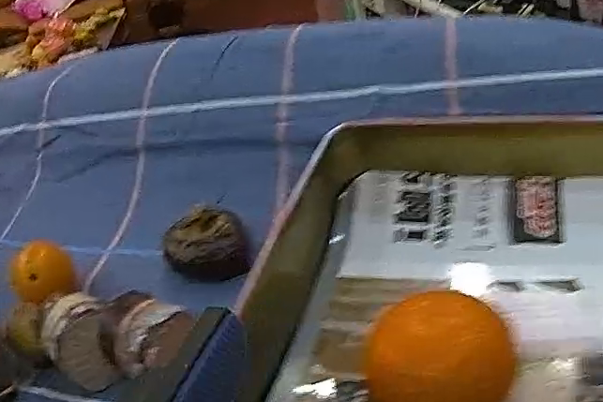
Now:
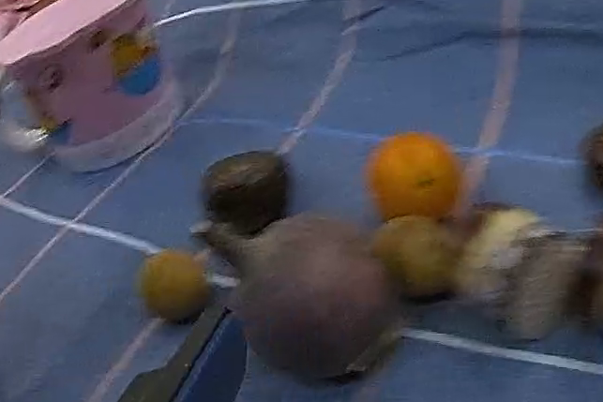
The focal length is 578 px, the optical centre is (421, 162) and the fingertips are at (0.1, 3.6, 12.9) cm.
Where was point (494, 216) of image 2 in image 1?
[63, 299]
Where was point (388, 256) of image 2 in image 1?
[10, 333]
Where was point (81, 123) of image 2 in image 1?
out of view
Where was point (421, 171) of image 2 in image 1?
[33, 267]
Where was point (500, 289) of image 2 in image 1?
[55, 351]
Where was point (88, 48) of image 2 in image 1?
out of view
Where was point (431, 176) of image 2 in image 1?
[37, 271]
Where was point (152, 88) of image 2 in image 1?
out of view
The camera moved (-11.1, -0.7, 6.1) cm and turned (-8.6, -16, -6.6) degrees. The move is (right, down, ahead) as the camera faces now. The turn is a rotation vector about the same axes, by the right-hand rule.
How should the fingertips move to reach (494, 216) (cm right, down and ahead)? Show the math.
In image 1: (63, 299)
Lens distortion: too large to triangulate
Estimated depth ≈ 17.1 cm
Right of the camera = (x − centre x) × depth ÷ focal length = (494 − 421) × 17.1 ÷ 578 = 2.2 cm
Down from the camera = (y − centre y) × depth ÷ focal length = (216 − 162) × 17.1 ÷ 578 = 1.6 cm
Offset = (right, down, depth) − fingertips = (2.2, 1.6, 17.1) − (0.1, 3.6, 12.9) = (2.1, -2.0, 4.2) cm
Between the fingers? no
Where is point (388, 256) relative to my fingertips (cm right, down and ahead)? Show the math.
In image 1: (10, 333)
Lens distortion: too large to triangulate
Estimated depth ≈ 18.2 cm
Right of the camera = (x − centre x) × depth ÷ focal length = (388 − 421) × 18.2 ÷ 578 = -1.0 cm
Down from the camera = (y − centre y) × depth ÷ focal length = (256 − 162) × 18.2 ÷ 578 = 3.0 cm
Offset = (right, down, depth) − fingertips = (-1.0, 3.0, 18.2) − (0.1, 3.6, 12.9) = (-1.1, -0.6, 5.3) cm
Between the fingers? no
